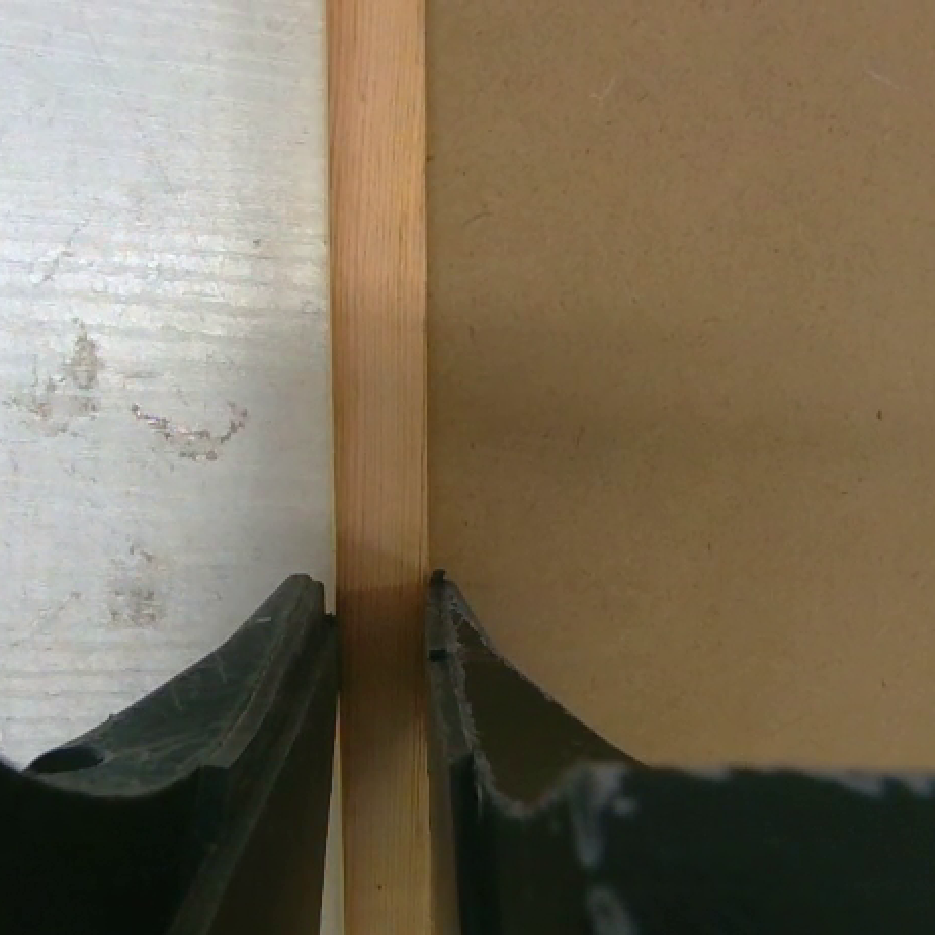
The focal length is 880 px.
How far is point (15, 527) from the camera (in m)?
0.152
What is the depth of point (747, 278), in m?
0.149
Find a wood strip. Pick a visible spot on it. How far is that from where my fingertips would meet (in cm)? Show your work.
Where the fingertips would meet: pixel (375, 596), depth ≈ 14.9 cm
Wood strip: pixel (377, 304), depth ≈ 14.0 cm
Forward = object depth - fingertip depth = 14.0 - 14.9 = -0.9 cm
Right of the fingertips ≈ 0.1 cm
Down from the fingertips ≈ -4.7 cm
Distance = √(forward² + right² + down²) = √((-0.9)² + 0.1² + (-4.7)²) = 4.8 cm
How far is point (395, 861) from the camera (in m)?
0.153
